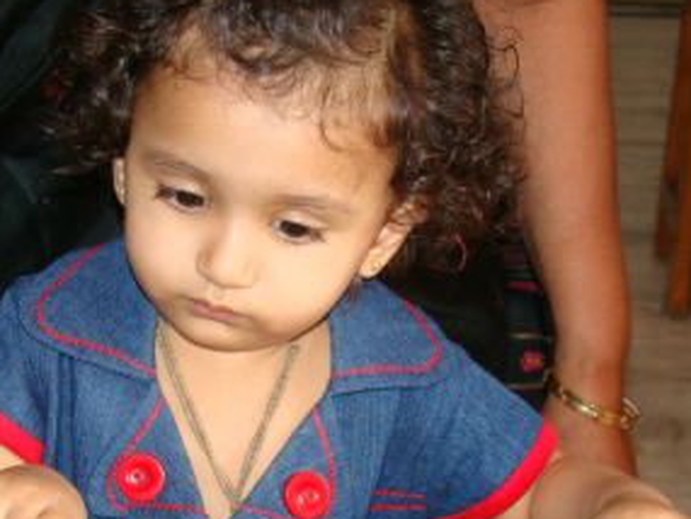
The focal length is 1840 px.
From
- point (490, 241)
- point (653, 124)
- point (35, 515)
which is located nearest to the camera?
point (35, 515)

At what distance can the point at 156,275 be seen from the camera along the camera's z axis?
1.03 m

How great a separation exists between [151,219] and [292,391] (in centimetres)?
20

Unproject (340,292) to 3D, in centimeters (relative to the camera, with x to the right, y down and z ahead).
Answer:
(0, 2, 107)

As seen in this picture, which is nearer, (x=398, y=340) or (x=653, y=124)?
(x=398, y=340)

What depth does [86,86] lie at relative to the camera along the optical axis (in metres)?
1.16

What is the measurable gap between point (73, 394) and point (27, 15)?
0.27 metres

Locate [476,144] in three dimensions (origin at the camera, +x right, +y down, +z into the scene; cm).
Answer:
(8, -7, 116)

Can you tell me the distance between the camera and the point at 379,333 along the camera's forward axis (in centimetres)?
120

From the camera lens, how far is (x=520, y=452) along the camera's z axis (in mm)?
1199

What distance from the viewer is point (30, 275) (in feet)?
4.05

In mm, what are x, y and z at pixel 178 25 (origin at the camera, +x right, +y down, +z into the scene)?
(-96, -133, 1058)

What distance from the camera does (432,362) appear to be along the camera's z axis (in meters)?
1.21

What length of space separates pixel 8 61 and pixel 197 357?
0.25 m

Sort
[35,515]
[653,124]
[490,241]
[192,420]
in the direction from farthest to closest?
1. [653,124]
2. [490,241]
3. [192,420]
4. [35,515]

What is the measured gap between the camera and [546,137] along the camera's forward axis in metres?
1.40

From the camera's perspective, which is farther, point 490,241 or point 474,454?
point 490,241

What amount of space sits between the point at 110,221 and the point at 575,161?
36 centimetres

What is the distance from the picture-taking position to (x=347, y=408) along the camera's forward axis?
1.18m

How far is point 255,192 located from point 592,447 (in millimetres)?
499

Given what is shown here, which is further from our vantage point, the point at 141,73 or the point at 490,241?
the point at 490,241

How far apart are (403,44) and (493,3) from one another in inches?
12.4

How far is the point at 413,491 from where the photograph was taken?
1.23 meters
